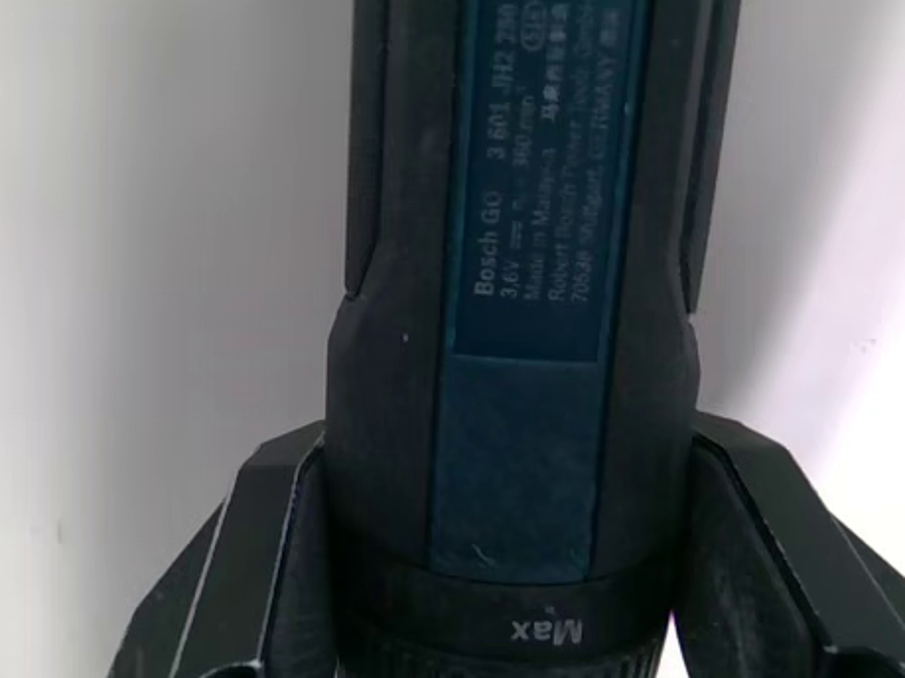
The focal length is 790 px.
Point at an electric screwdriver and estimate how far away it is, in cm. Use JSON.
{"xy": [543, 56], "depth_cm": 6.1}
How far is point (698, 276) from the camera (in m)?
0.07
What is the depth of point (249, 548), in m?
0.07
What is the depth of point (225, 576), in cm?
6.5
